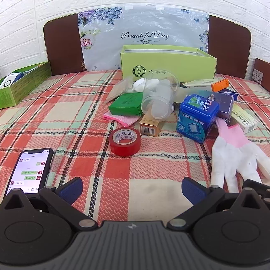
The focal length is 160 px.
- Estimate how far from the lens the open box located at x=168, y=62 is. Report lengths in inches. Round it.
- About 15 inches from the camera.
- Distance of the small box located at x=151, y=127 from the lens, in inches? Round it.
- The depth is 10 inches.
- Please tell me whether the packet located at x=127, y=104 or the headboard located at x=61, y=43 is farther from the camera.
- That's the headboard.
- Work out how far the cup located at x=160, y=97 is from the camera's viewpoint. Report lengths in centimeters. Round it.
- Estimated at 22 centimeters.
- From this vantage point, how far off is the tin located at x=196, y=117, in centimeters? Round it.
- 22 centimeters.
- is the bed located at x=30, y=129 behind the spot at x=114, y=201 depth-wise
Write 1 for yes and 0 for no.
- 1
